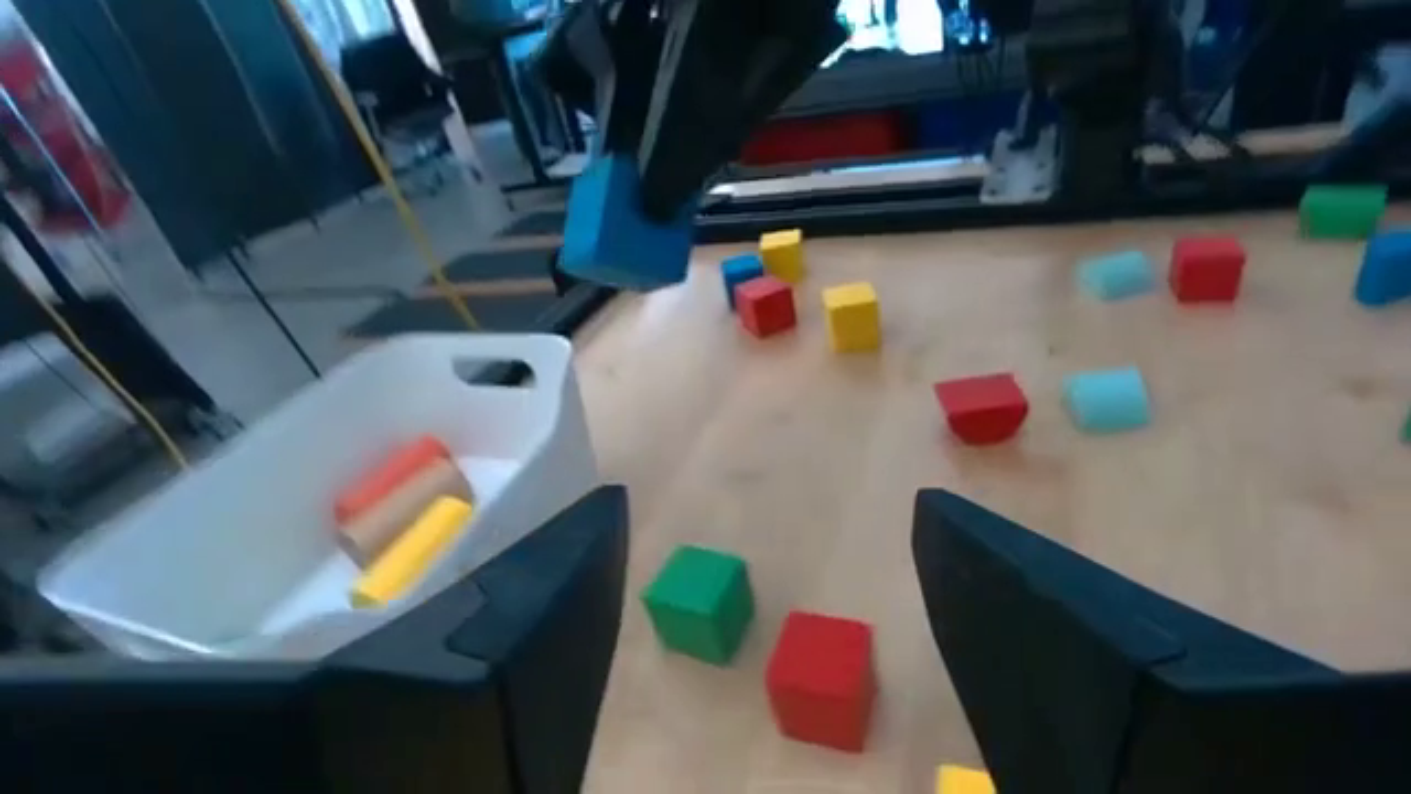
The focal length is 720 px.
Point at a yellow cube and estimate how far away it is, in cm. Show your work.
Location: (849, 301)
Edges: (847, 284), (858, 349)
Size in pixels = √((858 - 847)² + (349 - 284)²) = 66 px
Real size ≈ 4.1 cm
Distance from the camera = focal length · real size / size in pixels = 720 · 4.1 / 66 = 44.7 cm
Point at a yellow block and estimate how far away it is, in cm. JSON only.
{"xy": [428, 532], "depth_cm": 32.1}
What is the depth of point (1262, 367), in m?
0.35
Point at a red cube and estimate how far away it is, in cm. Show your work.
Location: (821, 676)
Edges: (809, 743), (834, 617)
Size in pixels = √((834 - 809)² + (743 - 617)²) = 128 px
Real size ≈ 4.1 cm
Distance from the camera = focal length · real size / size in pixels = 720 · 4.1 / 128 = 23.1 cm
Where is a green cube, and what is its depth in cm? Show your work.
Location: (697, 598)
Edges: (649, 585), (749, 618)
Size in pixels = √((749 - 649)² + (618 - 585)²) = 105 px
Real size ≈ 4.1 cm
Distance from the camera = focal length · real size / size in pixels = 720 · 4.1 / 105 = 28.1 cm
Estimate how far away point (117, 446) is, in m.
2.46
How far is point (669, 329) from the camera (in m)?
0.53
